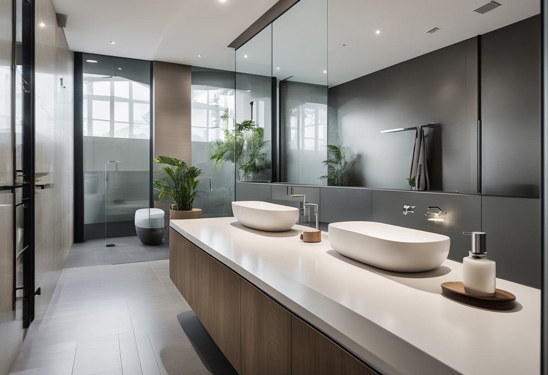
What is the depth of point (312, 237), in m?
1.828
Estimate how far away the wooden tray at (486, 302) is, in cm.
92.5
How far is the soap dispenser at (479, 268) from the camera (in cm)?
91.7
